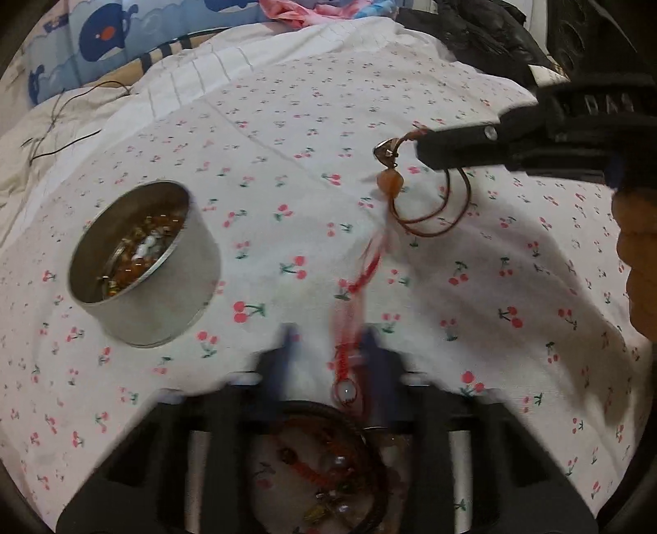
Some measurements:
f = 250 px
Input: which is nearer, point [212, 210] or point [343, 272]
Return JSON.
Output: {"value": "point [343, 272]"}
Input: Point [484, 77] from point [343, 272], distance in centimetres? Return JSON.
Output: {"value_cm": 64.3}
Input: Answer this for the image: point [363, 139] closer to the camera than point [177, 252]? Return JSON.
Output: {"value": false}
